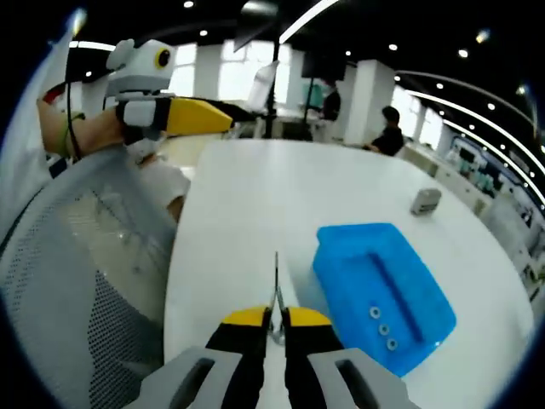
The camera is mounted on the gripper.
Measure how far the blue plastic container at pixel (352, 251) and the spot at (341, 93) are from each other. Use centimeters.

Around 460.3 cm.

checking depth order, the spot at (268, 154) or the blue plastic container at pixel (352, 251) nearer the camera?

The blue plastic container at pixel (352, 251).

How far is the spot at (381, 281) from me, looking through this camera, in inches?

Around 7.7 in.

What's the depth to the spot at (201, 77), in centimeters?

Around 277.9 cm.

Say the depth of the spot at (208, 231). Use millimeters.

Around 243 mm.

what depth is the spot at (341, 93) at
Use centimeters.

Around 334.6 cm.

